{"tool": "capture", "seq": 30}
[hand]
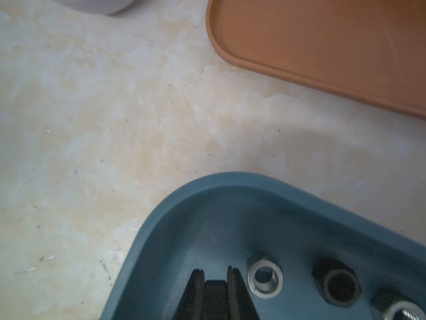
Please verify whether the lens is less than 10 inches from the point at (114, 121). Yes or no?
Yes
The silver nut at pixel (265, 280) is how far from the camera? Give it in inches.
4.9
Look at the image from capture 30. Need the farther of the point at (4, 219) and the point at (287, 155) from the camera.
point at (4, 219)
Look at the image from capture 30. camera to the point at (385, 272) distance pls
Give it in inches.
4.7
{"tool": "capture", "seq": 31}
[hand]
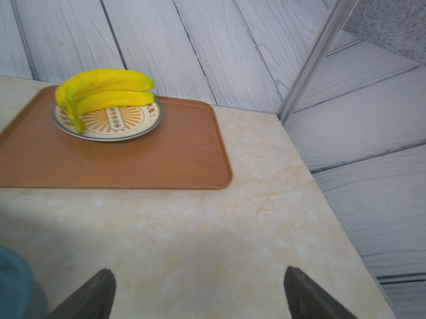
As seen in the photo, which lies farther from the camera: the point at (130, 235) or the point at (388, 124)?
point at (388, 124)
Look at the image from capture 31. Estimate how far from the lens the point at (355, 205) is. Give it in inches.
13.8
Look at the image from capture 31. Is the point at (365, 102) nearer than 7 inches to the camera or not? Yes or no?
No
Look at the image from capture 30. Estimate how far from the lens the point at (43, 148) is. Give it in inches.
6.4
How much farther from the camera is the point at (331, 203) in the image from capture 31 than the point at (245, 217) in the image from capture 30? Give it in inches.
9.6
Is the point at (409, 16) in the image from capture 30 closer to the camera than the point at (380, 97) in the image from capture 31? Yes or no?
Yes
